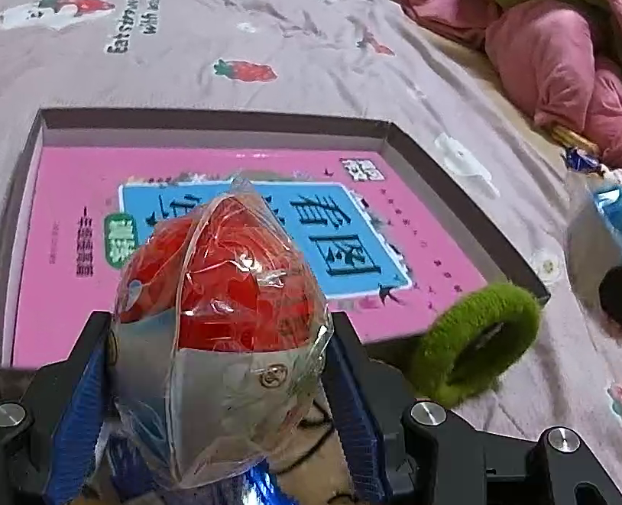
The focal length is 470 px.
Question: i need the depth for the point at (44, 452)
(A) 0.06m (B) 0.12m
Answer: A

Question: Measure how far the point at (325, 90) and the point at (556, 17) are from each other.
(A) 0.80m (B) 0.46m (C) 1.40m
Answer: B

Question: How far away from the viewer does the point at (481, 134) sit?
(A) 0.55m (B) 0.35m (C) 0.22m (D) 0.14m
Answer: A

